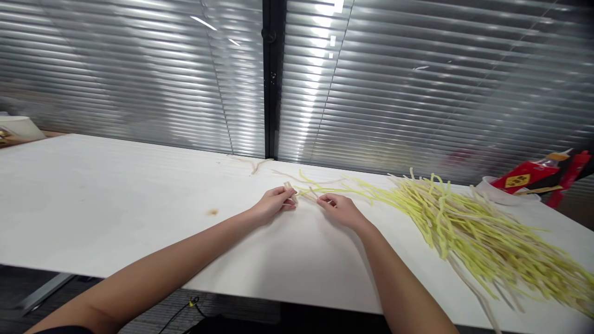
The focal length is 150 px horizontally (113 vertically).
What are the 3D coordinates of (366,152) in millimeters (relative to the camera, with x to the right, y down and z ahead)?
(260, -70, 593)

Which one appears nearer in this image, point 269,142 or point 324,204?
point 324,204

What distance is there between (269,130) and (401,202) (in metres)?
0.512

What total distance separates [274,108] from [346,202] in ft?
1.327

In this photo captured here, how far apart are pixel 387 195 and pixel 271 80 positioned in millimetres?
546

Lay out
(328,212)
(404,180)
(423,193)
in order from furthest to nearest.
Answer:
(404,180) > (423,193) > (328,212)

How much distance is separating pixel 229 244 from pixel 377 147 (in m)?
0.596

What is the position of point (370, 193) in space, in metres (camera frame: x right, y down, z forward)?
(0.211, 0.115, 0.452)

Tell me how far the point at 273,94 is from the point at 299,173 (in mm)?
331

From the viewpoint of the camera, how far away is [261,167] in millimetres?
520

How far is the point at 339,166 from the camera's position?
631 millimetres

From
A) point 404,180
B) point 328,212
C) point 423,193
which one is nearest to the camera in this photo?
point 328,212

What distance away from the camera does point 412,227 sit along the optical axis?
0.373 meters

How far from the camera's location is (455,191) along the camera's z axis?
534 millimetres

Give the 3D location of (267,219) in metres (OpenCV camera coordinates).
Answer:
(-0.070, 0.141, 0.286)

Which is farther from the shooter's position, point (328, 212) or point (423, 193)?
point (423, 193)

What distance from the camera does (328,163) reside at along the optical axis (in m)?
0.629

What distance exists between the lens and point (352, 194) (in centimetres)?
41.3

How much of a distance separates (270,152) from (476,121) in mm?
708

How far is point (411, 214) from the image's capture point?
15.82 inches

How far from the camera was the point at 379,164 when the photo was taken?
63.4 centimetres

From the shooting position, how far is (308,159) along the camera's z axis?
0.632m

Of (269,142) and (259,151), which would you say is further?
(259,151)
